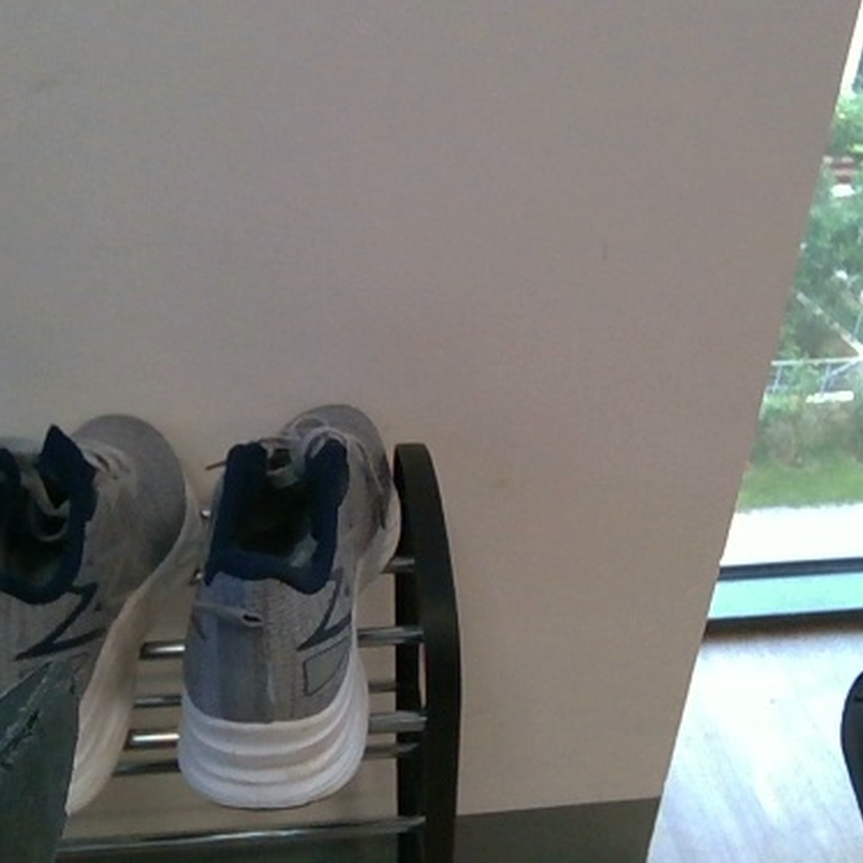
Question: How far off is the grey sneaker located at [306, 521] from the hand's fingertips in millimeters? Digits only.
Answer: 337

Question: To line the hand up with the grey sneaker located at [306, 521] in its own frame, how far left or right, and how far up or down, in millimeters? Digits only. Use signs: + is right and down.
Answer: [-47, 162]

